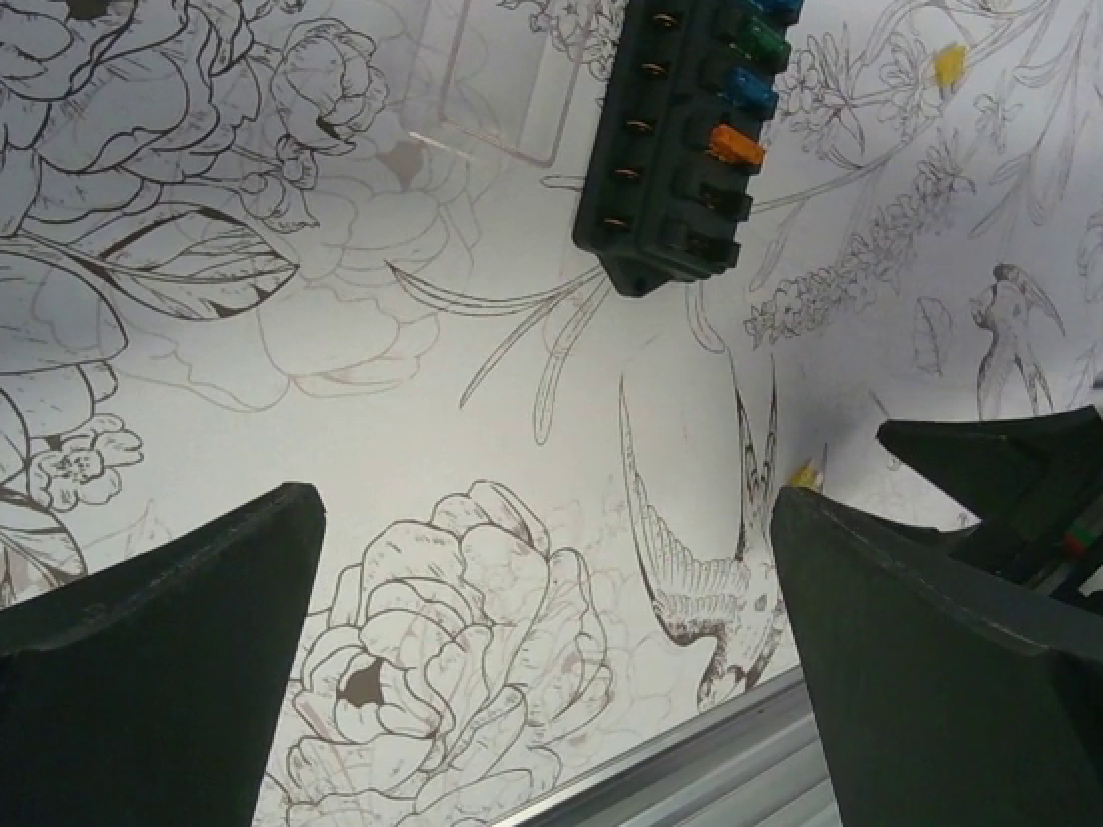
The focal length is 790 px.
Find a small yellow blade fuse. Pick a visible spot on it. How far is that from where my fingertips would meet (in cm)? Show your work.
Where the fingertips would meet: pixel (519, 500), depth ~ 15.0 cm
Small yellow blade fuse: pixel (948, 62), depth ~ 34.7 cm
Forward = object depth - fingertip depth = 34.7 - 15.0 = 19.7 cm
Right of the fingertips ~ 18.3 cm
Down from the fingertips ~ -17.2 cm
Total distance = sqrt(forward**2 + right**2 + down**2) = sqrt(19.7**2 + 18.3**2 + (-17.2)**2) = 31.9 cm
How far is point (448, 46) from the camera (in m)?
0.211
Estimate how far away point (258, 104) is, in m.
0.187
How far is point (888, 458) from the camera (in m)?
0.384
